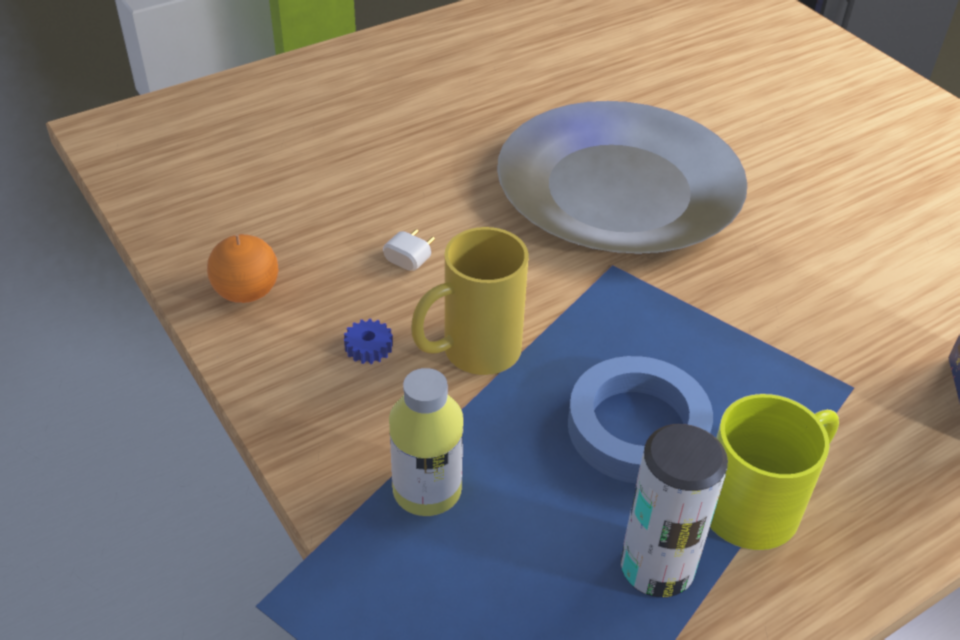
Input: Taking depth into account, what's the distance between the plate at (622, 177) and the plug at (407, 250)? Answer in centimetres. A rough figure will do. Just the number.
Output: 25
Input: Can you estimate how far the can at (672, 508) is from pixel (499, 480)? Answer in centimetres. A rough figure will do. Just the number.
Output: 18
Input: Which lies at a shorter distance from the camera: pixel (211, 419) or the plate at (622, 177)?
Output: plate at (622, 177)
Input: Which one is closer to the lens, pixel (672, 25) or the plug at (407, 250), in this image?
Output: plug at (407, 250)
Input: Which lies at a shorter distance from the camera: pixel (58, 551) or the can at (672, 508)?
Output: can at (672, 508)
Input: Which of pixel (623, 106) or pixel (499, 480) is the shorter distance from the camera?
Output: pixel (499, 480)
